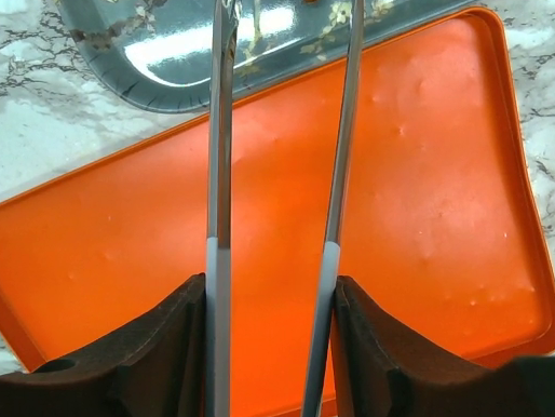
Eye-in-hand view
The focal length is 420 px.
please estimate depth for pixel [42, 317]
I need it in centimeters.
27.3 cm
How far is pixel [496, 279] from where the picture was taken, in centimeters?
24.4 cm
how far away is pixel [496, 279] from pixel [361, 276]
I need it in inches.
3.2 in
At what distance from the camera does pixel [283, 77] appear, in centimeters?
20.4 cm
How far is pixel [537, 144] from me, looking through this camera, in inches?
8.7 in
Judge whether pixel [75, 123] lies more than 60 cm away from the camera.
no
